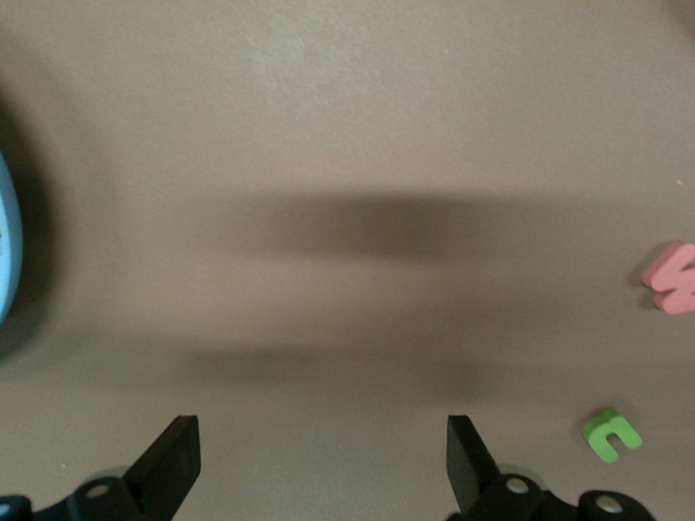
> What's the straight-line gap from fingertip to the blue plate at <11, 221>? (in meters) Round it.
0.16 meters
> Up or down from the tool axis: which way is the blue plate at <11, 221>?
up
